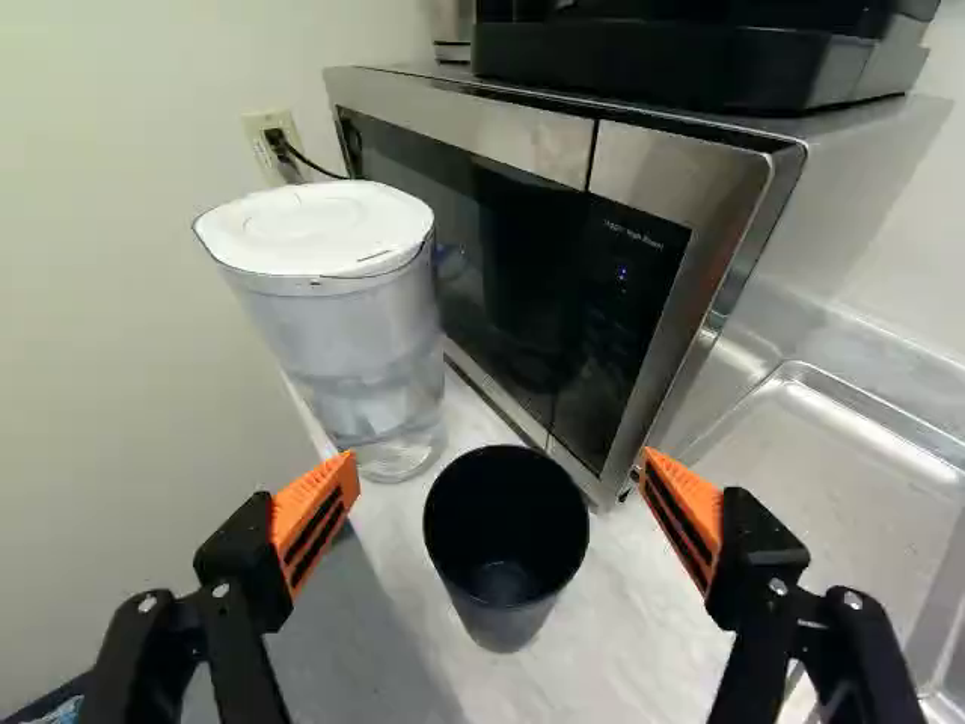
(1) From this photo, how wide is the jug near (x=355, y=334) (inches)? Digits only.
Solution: 5.1
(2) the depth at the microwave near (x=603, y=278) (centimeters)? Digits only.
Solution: 21.5
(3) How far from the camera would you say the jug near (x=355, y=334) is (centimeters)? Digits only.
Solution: 23.2
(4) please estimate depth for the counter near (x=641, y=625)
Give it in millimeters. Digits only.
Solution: 290
